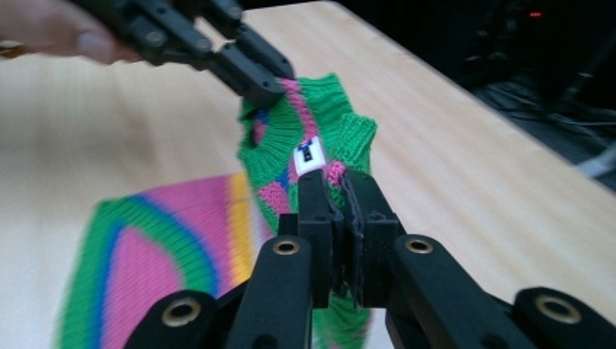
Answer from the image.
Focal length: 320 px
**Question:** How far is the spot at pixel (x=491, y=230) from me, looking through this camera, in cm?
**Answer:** approx. 24.4 cm

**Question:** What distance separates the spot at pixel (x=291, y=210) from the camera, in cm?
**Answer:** approx. 15.6 cm

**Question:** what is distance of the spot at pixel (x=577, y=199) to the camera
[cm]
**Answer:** approx. 27.2 cm

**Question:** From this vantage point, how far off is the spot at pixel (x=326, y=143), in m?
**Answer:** approx. 0.157 m

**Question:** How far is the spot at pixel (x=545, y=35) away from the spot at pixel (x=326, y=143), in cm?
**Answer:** approx. 165.1 cm

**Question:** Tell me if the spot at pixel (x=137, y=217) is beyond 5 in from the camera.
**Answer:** yes

